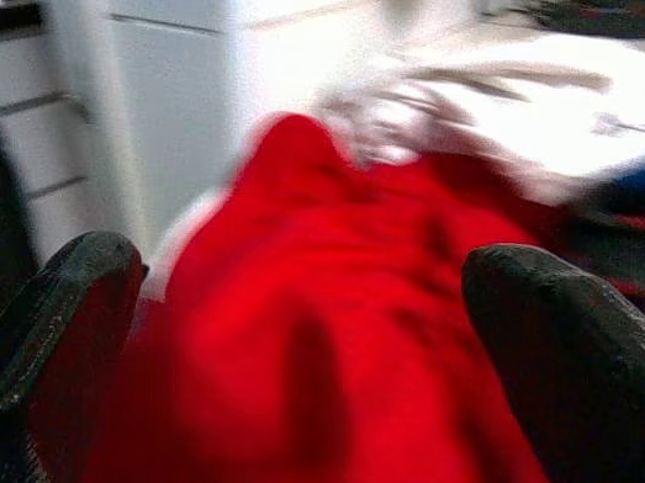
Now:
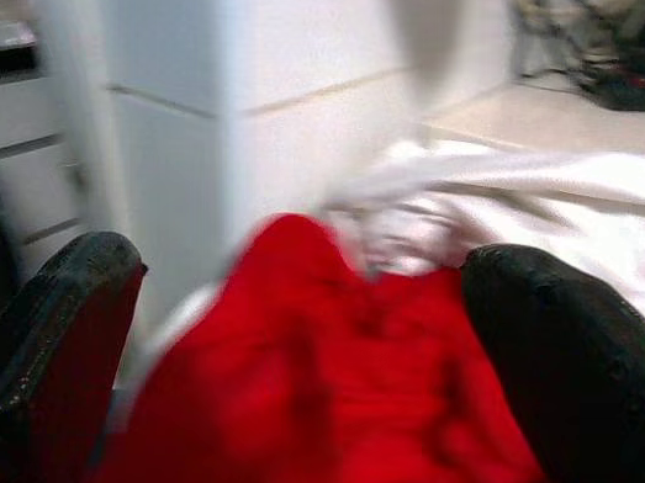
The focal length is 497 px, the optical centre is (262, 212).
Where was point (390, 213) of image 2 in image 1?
[377, 102]
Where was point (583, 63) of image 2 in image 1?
[541, 3]
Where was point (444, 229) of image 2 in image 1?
[425, 114]
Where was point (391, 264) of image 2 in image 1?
[381, 152]
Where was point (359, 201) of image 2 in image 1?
[350, 95]
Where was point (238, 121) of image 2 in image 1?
[240, 35]
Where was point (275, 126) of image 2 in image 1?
[270, 43]
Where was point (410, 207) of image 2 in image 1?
[394, 95]
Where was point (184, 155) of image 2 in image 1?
[187, 74]
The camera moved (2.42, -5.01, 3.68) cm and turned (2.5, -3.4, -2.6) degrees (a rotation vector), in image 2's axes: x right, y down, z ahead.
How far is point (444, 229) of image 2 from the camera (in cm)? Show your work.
Match in image 1: (425, 114)
Lens distortion: small
Corrected for the turn = (425, 114) rotated by (-2.5, 3.4, 2.6) degrees = (461, 143)
Disparity in y = 143 - 229 = -86 px
Pixels from centre = 143 - 212 = -69 px
Depth = (focal length × move down - pixels from centre × move ahead) / disparity = (497 × (-5.01) - (-69) × 3.68) / (-86) = (-2489.97 - (-253.92)) / (-86) = -2236.05 / (-86) = 26.0 cm
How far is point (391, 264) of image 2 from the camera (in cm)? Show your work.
Match in image 1: (381, 152)
Lens distortion: small
Corrected for the turn = (381, 152) rotated by (-2.5, 3.4, 2.6) degrees = (414, 179)
Disparity in y = 179 - 264 = -85 px
Pixels from centre = 179 - 212 = -33 px
Depth = (focal length × move down - pixels from centre × move ahead) / disparity = (497 × (-5.01) - (-33) × 3.68) / (-85) = (-2489.97 - (-121.44)) / (-85) = -2368.53 / (-85) = 27.9 cm
